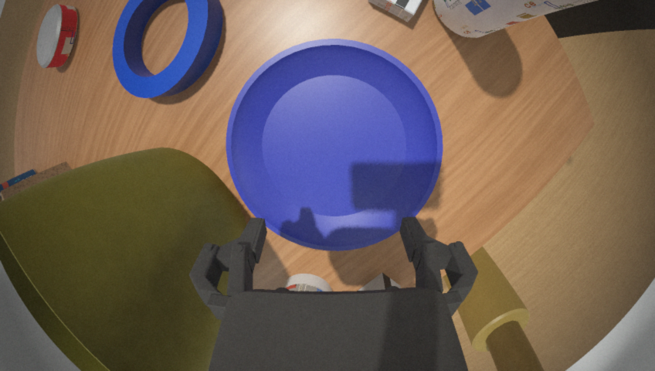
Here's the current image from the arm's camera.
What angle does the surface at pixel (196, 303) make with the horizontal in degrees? 88°
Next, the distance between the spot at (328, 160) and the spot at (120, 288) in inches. 6 inches
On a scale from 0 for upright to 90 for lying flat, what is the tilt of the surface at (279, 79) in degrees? 54°
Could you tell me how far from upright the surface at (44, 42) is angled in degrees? 90°
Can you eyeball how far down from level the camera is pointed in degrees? 69°
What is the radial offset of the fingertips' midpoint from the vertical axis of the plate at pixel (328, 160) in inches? 1 inch
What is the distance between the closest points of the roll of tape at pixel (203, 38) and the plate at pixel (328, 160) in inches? 2 inches
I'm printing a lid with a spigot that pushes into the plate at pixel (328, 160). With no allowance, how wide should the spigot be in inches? 6 inches
